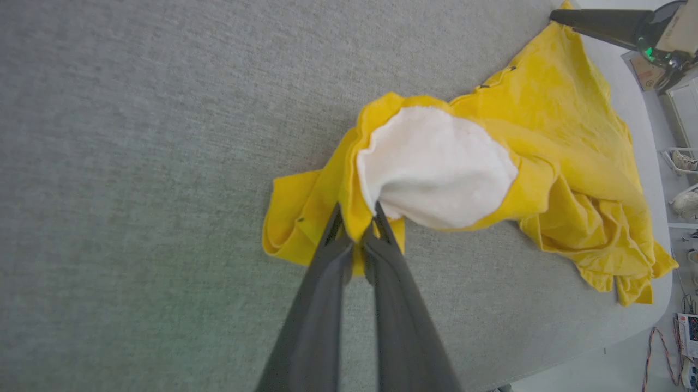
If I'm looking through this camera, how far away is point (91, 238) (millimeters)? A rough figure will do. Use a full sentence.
The depth of point (91, 238) is 84 millimetres.
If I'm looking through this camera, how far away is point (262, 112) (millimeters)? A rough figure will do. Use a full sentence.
The depth of point (262, 112) is 109 millimetres.
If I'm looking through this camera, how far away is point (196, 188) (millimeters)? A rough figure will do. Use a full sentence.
The depth of point (196, 188) is 97 millimetres.
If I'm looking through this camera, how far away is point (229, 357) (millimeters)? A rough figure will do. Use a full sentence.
The depth of point (229, 357) is 105 millimetres.
